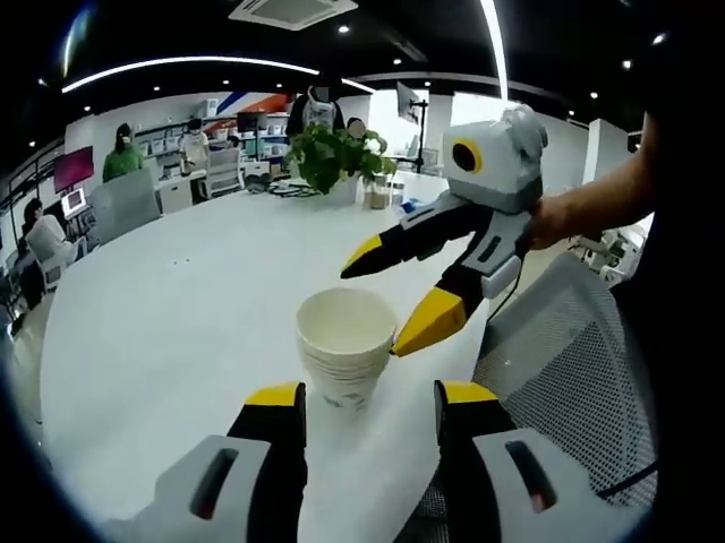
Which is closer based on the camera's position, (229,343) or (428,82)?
(229,343)

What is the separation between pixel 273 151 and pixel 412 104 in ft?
13.265

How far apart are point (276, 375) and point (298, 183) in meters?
1.121

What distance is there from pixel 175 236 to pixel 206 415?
0.634 metres

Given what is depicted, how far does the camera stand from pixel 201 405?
0.184m

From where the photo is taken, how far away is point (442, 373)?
0.258m

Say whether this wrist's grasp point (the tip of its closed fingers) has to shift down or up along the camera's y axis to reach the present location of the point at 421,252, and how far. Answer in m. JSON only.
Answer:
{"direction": "up", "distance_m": 0.066}

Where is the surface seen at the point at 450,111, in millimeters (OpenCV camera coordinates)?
(1909, -3718, 4448)

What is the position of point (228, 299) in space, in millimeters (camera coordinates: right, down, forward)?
(-231, 47, 346)

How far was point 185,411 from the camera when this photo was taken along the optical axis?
6.72 inches

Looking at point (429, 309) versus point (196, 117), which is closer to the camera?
point (429, 309)

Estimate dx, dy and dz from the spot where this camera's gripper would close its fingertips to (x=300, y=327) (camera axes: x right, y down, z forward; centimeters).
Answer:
(-4.6, -1.0, 4.1)

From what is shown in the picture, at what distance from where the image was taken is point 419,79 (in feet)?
13.650

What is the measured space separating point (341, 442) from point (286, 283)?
0.934 ft

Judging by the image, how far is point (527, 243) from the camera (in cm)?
14.4

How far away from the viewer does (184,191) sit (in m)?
1.973

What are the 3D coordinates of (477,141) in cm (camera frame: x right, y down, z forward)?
(7.5, -8.8, 13.5)

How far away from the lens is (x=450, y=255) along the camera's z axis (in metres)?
0.538

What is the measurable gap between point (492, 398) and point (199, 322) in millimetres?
371

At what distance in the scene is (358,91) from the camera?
4928 millimetres

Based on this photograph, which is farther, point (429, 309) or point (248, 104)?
point (248, 104)

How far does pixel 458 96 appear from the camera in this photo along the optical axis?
4193mm

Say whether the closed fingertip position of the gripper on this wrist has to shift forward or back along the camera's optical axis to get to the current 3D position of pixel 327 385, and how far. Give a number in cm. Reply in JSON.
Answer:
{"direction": "forward", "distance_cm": 4.1}

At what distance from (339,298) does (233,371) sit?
6.77 inches

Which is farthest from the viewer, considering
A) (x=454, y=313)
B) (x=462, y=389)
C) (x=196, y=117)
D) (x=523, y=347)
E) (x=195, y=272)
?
(x=196, y=117)

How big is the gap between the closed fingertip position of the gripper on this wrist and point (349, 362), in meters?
0.025

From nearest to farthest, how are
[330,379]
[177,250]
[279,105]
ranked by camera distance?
[330,379], [177,250], [279,105]
